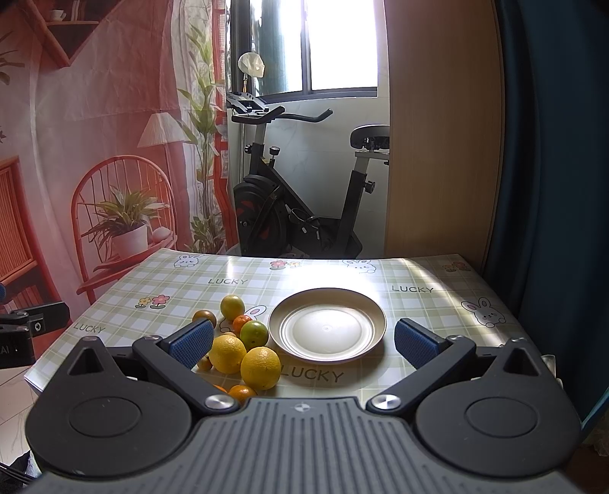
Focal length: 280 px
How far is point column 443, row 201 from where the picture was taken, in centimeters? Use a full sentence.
From where the picture was taken, point column 443, row 201 is about 67.6 centimeters away.
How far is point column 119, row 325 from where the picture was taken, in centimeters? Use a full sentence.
From where the picture was taken, point column 119, row 325 is about 46.8 centimeters away.
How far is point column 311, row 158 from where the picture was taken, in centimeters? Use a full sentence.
From where the picture was taken, point column 311, row 158 is about 154.2 centimeters away.
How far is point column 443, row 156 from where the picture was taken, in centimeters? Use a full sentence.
From where the picture was taken, point column 443, row 156 is about 62.8 centimeters away.
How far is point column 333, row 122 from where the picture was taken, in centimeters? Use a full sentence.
From where the picture was taken, point column 333, row 122 is about 136.9 centimeters away.
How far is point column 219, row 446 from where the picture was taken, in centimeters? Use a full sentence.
From where the picture was taken, point column 219, row 446 is about 4.1 centimeters away.
